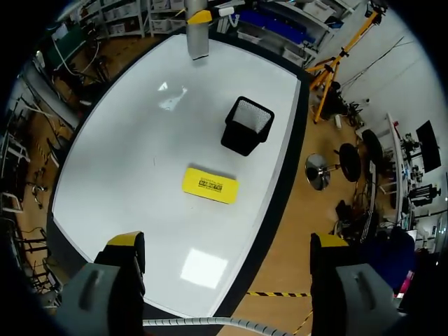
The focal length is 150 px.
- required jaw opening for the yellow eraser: 1.8 inches.
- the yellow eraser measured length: 4.2 inches.
